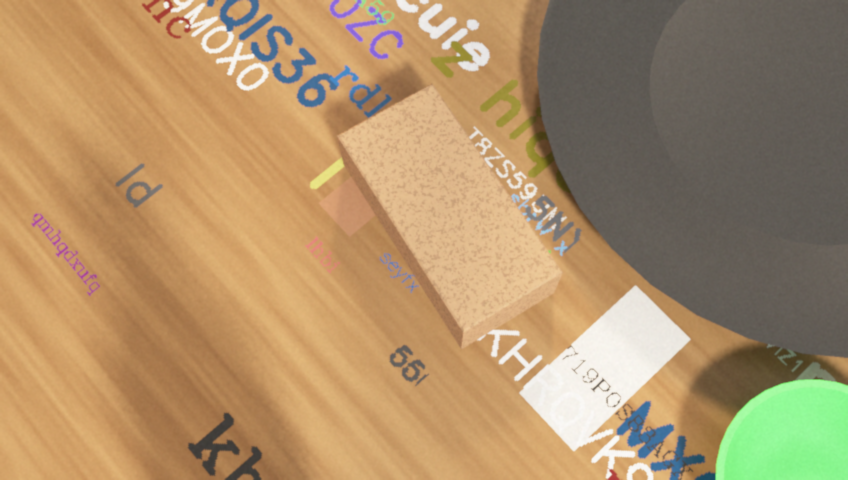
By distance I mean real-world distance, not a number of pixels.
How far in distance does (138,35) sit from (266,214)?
11.6 cm

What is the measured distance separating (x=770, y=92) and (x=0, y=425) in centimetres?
37.6

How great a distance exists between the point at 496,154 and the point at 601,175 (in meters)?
0.051

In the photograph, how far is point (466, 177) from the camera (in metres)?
0.404

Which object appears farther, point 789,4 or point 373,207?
point 789,4

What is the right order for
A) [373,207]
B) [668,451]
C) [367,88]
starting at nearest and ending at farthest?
[668,451]
[373,207]
[367,88]

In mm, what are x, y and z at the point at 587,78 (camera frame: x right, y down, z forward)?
(76, -75, 440)

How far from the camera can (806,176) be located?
0.434 metres

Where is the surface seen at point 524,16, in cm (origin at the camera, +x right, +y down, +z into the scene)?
(4.9, -11.0, 46.7)

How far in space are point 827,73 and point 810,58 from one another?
1.1 cm

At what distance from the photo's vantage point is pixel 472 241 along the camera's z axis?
0.395 m

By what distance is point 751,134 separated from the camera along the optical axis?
0.441m

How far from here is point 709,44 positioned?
456 millimetres

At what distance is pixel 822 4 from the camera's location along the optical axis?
1.519 ft

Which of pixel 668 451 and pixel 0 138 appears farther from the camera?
pixel 0 138

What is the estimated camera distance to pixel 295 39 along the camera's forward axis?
1.523ft

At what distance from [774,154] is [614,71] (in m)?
0.082

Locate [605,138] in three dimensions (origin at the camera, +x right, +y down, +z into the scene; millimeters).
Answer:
(82, -46, 431)

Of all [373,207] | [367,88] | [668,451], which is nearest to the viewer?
[668,451]

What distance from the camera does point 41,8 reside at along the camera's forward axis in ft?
1.546

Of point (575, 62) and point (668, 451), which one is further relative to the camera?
point (575, 62)

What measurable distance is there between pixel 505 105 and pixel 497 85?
0.037 ft

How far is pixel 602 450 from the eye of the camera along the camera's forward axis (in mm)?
398
